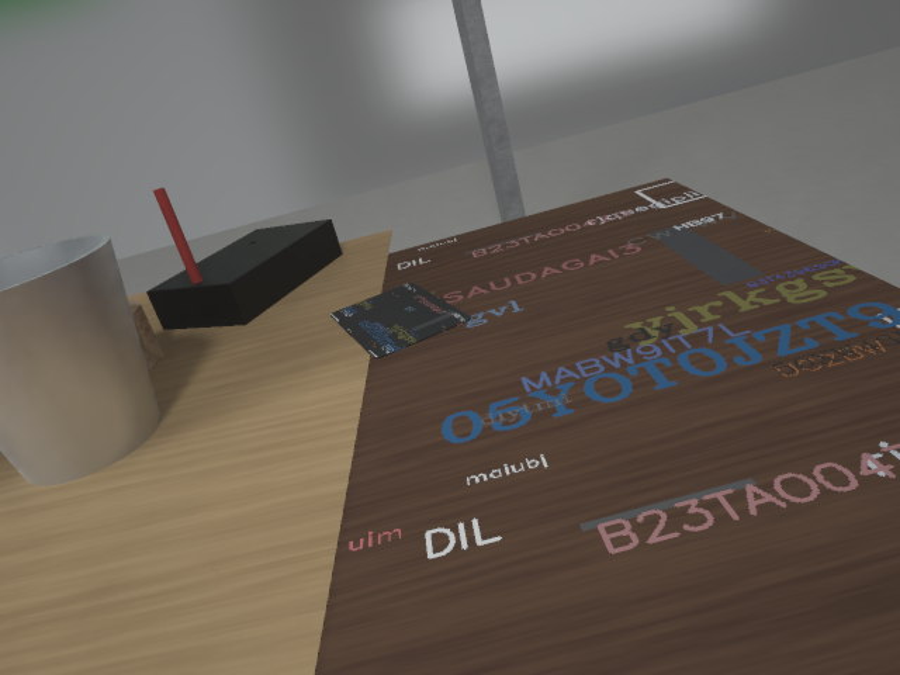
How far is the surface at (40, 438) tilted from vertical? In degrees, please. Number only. 9
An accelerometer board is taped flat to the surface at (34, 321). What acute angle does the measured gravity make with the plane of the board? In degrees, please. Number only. 9
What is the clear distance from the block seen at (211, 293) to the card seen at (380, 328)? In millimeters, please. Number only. 60
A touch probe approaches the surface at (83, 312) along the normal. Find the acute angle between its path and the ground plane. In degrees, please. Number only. 8
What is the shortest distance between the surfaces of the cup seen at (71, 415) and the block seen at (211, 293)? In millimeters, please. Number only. 89
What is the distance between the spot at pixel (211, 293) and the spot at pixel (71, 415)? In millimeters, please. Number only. 155
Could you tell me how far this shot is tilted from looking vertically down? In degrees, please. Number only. 66
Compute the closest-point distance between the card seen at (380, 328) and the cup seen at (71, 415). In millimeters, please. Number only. 100
